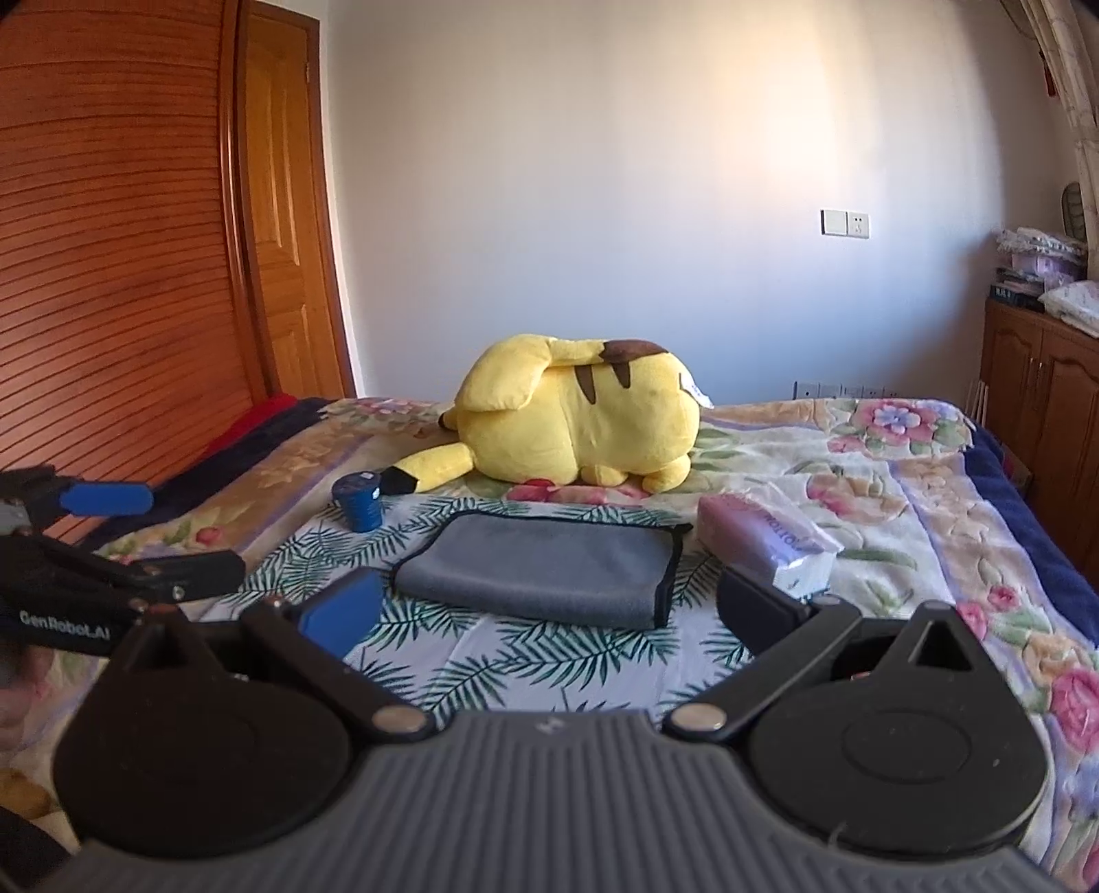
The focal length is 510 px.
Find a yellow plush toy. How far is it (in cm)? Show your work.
Pixel: (558, 411)
Opposite edges: (546, 336), (546, 479)
Size in pixels = 479 - 336 = 143 px
Actual size ≈ 22.0 cm
Depth = focal length · actual size / size in pixels = 510 · 22.0 / 143 = 78.5 cm
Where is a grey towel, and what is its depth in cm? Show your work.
Pixel: (543, 569)
Opposite edges: (403, 560), (673, 578)
Size in pixels = √((673 - 403)² + (578 - 560)²) = 271 px
Actual size ≈ 29.3 cm
Depth = focal length · actual size / size in pixels = 510 · 29.3 / 271 = 55.1 cm
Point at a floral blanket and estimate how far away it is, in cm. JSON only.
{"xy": [876, 469], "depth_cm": 72.4}
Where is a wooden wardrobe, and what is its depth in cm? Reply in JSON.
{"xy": [131, 354], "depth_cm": 66.3}
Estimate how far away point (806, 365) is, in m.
1.582
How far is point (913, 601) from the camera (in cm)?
45.1
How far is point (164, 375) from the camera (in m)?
0.745
